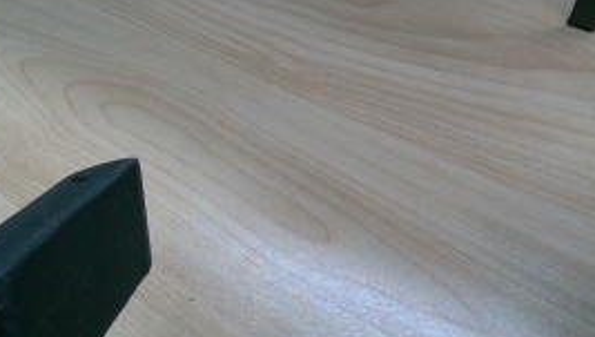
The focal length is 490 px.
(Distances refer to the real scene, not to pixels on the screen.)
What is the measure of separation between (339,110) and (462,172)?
67 mm

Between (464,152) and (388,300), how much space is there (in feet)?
0.270

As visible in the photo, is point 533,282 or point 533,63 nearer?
point 533,282

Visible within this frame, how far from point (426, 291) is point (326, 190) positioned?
5.8 cm

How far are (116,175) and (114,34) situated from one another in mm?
232

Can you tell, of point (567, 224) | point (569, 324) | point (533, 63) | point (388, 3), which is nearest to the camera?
point (569, 324)

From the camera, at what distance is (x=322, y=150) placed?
21.9 centimetres

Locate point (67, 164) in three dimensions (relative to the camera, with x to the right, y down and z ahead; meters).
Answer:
(-0.099, -0.002, 0.219)

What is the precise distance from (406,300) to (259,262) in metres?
0.054

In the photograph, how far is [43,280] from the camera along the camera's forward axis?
65mm

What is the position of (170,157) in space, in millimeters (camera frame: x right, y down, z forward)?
(-55, -5, 220)

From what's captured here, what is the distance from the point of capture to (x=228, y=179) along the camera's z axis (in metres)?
0.209

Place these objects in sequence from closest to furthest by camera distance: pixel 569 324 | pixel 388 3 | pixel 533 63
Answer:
pixel 569 324 < pixel 533 63 < pixel 388 3

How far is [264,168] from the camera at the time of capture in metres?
0.213

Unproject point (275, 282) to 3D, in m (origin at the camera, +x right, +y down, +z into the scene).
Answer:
(-0.007, 0.040, 0.176)

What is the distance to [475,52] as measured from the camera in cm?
26.7

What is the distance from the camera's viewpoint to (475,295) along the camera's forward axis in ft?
0.553

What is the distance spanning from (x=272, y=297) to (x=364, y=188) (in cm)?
6.0

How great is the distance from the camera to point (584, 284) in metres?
0.169

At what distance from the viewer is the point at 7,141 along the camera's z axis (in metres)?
0.229

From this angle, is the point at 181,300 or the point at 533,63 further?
the point at 533,63

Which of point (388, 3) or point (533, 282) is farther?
point (388, 3)

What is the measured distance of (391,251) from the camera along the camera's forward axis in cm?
18.2
